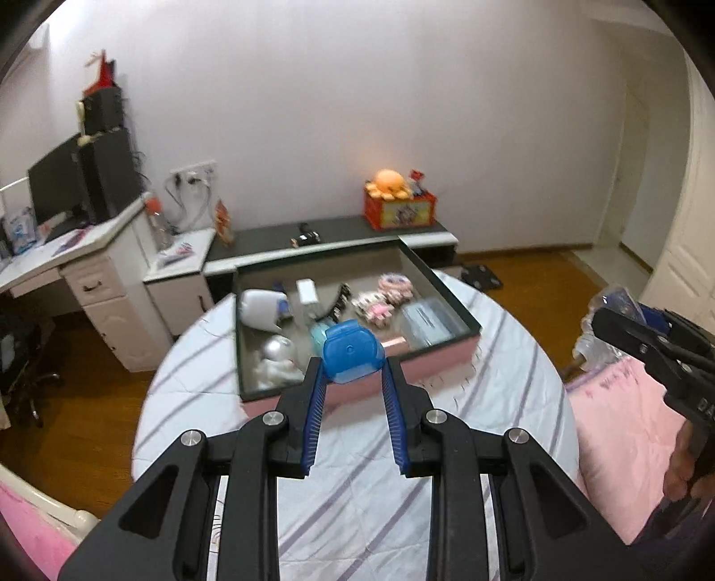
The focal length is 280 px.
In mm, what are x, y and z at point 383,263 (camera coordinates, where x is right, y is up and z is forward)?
(56, 53, 468)

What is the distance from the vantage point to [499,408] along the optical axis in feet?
0.88

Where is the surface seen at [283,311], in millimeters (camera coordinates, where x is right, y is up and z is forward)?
(-94, -23, 377)

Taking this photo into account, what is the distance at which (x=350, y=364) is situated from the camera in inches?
4.27

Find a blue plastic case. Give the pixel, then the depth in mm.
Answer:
(353, 358), 109 mm

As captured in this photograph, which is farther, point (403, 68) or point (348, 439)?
point (403, 68)

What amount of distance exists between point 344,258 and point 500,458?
1.326ft

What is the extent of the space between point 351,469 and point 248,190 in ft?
4.28

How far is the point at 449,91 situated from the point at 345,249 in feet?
4.31

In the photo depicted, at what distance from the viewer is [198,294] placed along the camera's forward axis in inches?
42.39

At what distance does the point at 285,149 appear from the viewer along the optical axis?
115.1 cm

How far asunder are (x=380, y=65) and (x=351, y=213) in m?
0.81

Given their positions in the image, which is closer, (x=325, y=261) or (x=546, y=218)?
(x=325, y=261)

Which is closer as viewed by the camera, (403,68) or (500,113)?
(403,68)

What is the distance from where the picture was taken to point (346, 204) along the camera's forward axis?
1403 millimetres

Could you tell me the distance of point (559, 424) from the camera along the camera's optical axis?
0.776 feet

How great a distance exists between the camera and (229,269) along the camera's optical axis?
1.06 metres

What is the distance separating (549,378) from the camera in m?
0.29
